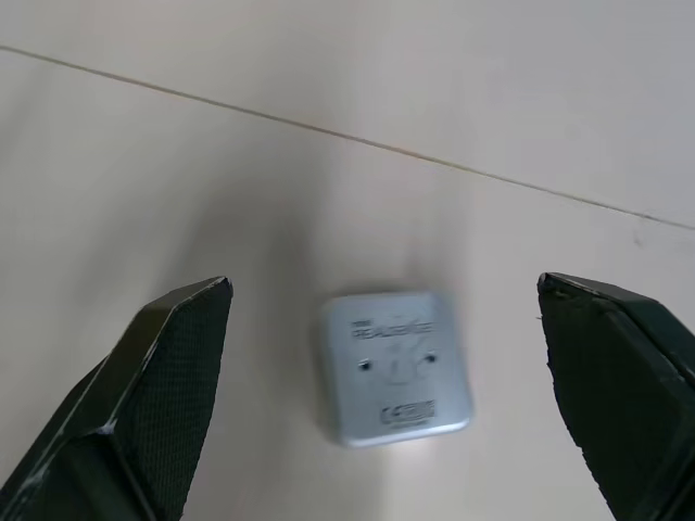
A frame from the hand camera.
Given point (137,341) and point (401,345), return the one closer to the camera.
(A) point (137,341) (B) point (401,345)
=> A
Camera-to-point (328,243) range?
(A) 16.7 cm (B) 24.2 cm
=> A
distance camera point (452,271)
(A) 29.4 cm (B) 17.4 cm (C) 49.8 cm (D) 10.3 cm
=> B
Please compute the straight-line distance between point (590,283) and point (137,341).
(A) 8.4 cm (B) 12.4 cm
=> A
